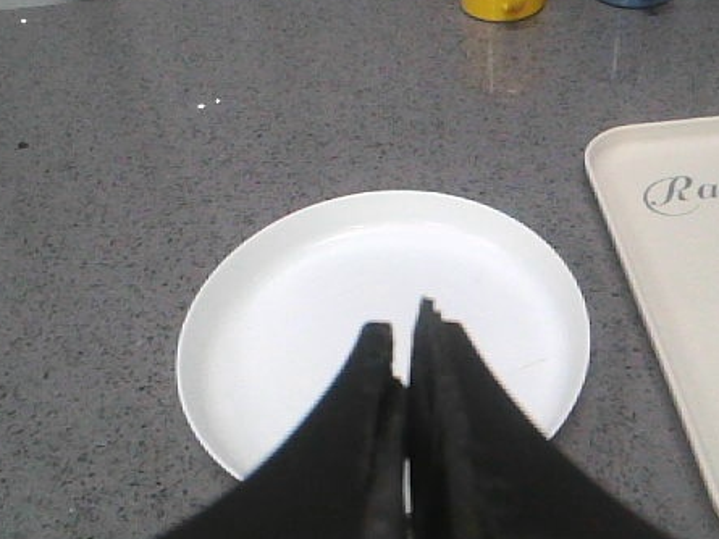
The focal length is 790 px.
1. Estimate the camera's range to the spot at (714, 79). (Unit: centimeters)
50.1
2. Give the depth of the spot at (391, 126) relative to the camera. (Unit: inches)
19.9
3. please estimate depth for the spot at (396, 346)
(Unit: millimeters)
376
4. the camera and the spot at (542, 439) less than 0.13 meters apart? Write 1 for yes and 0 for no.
1
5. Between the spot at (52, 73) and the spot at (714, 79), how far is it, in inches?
18.7
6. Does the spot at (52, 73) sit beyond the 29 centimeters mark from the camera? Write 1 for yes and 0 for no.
1
